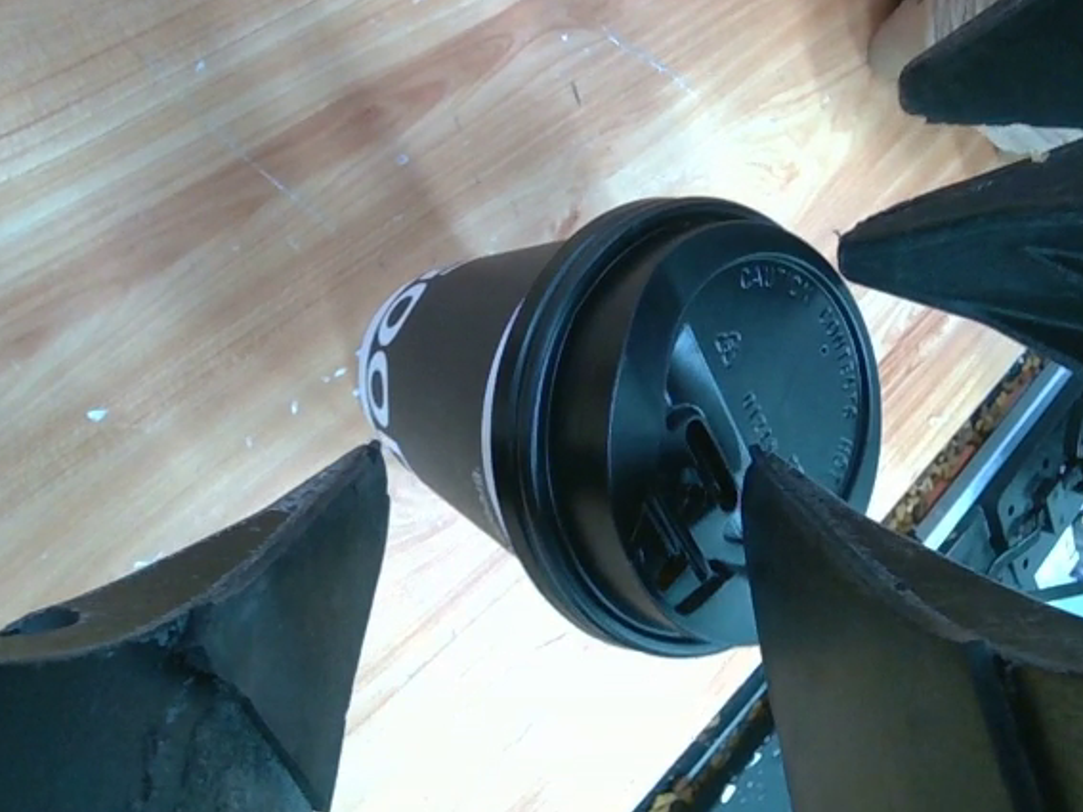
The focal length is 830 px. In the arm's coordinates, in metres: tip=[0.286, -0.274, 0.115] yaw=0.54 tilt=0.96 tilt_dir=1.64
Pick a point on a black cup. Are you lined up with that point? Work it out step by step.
Black cup: pixel (594, 365)
Where the gripper would land if it went straight down: (564, 465)
Error right in the image ≈ -0.004 m
Error up in the image ≈ 0.019 m
Image right, in the arm's axes = (cos(yaw), sin(yaw)) = (cos(0.54), sin(0.54)) = (0.858, 0.514)
Image up, in the arm's axes = (-sin(yaw), cos(yaw)) = (-0.514, 0.858)
Move = error right × image right + error up × image up = -0.004 × (0.858, 0.514) + 0.019 × (-0.514, 0.858) = (-0.013, 0.014) m
Target = tip + move = (0.286, -0.274) + (-0.013, 0.014) = (0.273, -0.260) m
Length of the move = √((-0.013)² + 0.014²) = 0.019 m
Lined up (within 0.02 m)? 0.019 < 0.02, so yes
